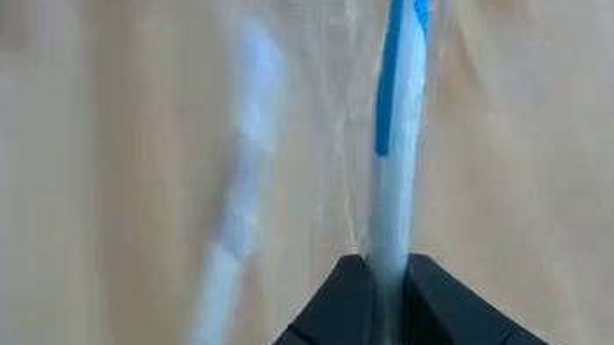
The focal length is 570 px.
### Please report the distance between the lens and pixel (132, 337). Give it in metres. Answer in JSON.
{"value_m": 0.251}

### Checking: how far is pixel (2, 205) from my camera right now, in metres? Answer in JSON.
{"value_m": 0.282}

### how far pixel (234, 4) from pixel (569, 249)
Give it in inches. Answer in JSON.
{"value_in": 8.6}

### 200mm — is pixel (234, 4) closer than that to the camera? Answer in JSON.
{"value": false}

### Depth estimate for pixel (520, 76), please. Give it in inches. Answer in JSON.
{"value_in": 11.6}

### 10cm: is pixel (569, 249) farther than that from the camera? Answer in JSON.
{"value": true}

